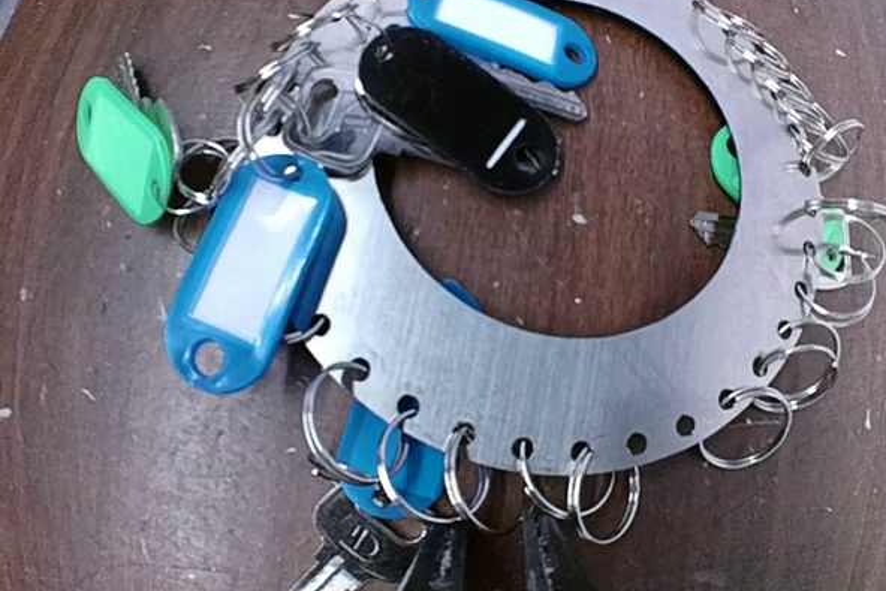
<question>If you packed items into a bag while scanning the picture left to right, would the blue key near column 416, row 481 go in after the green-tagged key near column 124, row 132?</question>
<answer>Yes</answer>
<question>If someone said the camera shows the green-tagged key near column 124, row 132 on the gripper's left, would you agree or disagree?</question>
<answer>Agree</answer>
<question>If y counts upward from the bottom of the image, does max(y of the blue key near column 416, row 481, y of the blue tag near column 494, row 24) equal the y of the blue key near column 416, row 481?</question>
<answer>No</answer>
